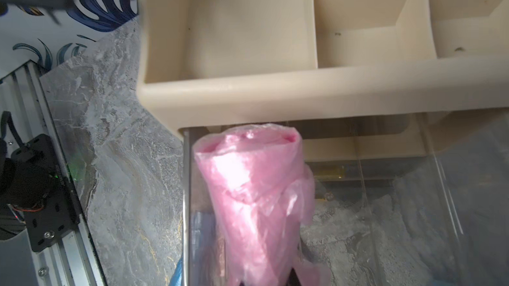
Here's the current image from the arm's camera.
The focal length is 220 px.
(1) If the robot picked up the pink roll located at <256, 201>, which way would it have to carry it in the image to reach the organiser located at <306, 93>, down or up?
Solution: up
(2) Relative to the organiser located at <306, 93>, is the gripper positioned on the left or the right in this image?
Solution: left
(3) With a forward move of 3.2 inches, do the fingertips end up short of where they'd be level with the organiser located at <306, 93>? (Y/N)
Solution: N
